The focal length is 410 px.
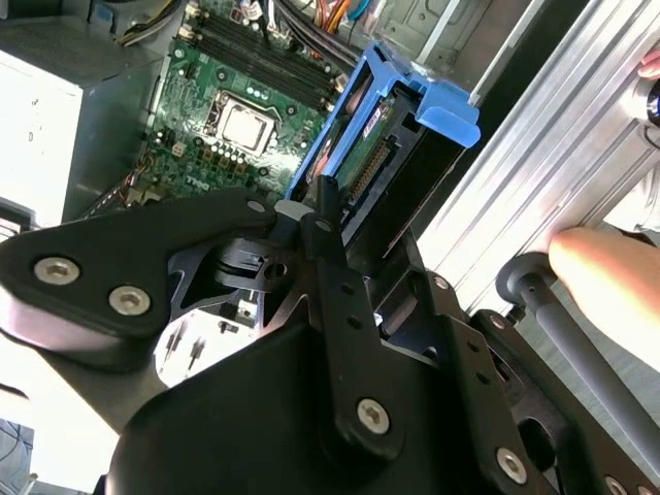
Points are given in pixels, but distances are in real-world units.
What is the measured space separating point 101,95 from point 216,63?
0.125 m

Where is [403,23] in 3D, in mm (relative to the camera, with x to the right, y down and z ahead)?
(70, -210, 382)

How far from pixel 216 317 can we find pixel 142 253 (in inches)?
11.60

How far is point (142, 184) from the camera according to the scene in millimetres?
458

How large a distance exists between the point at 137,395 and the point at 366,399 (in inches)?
1.46

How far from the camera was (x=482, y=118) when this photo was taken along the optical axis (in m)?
0.264

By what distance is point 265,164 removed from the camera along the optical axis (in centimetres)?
44.6

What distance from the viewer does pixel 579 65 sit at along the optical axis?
40.5cm

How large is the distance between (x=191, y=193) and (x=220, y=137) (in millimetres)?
79

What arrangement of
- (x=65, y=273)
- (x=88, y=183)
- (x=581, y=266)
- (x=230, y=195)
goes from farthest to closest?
(x=581, y=266)
(x=88, y=183)
(x=230, y=195)
(x=65, y=273)

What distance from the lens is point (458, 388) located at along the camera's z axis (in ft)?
0.266

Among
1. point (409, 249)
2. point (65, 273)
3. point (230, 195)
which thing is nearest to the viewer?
point (65, 273)

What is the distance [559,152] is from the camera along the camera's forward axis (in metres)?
0.451

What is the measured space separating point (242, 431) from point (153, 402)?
14mm

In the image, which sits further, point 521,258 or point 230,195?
point 521,258

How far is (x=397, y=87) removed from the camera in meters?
0.132

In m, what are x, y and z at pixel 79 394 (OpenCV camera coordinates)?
(-0.038, 0.022, 0.061)

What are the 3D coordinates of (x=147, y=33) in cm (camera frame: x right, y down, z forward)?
(-16.6, -19.4, 37.0)

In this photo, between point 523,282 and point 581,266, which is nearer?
point 581,266

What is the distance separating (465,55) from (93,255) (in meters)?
0.399

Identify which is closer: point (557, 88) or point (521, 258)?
point (557, 88)

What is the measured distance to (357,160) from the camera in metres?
0.144

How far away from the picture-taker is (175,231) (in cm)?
8.7
